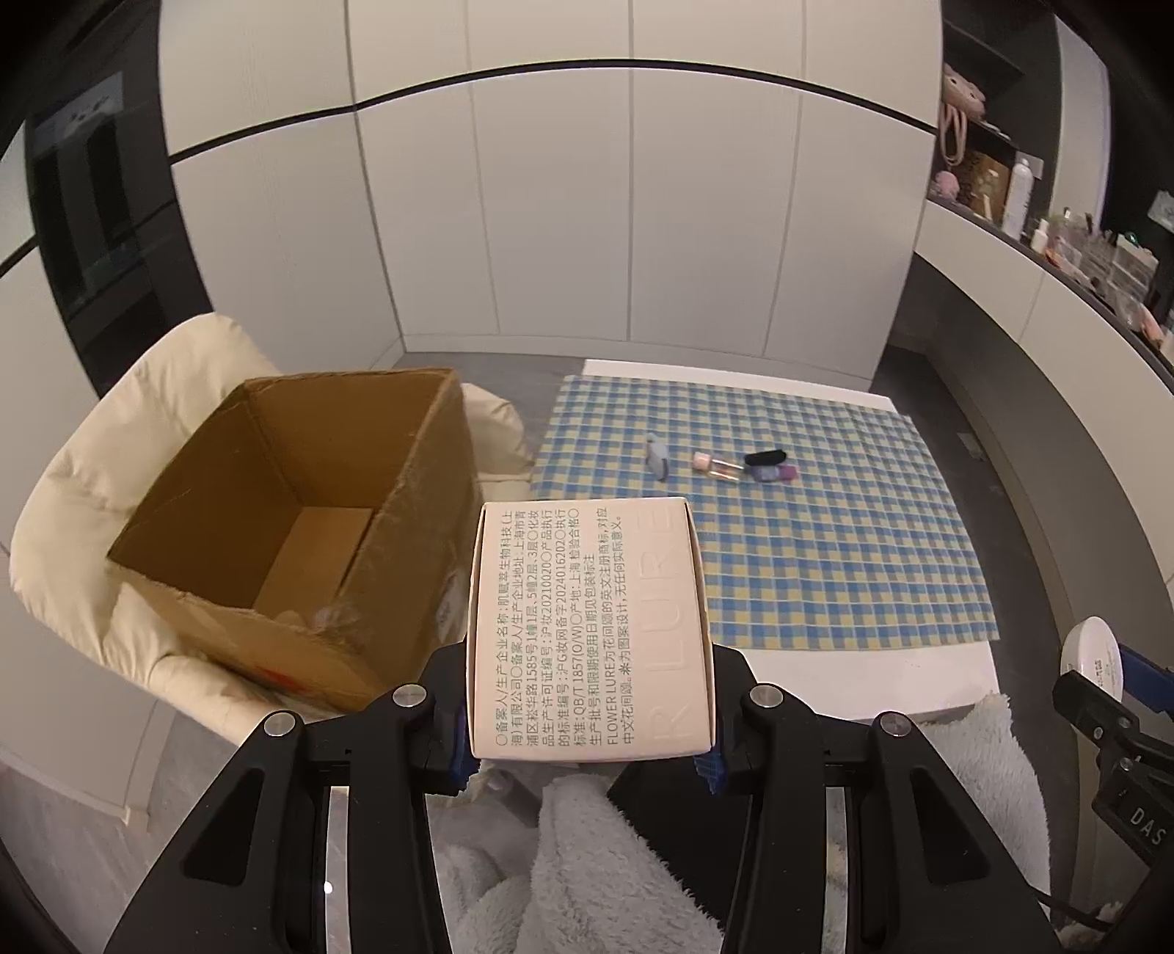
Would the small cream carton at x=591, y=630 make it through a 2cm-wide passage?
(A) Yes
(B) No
(B)

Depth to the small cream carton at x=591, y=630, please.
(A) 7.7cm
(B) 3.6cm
(A)

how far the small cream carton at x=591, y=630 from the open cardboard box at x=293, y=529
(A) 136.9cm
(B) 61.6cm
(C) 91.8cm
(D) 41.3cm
(B)

